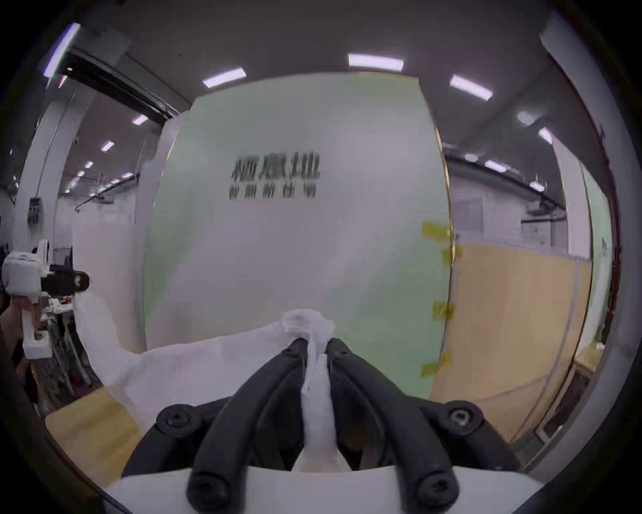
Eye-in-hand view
Operator: In the actual world, pixel (203, 293) is how far from pixel (289, 301)?
Robot: 31.1 centimetres.
Operator: what is distance of pixel (464, 328) to the camera
Robot: 48.6 centimetres.
Operator: Depth to pixel (459, 391), please.
Robot: 46.2 centimetres.
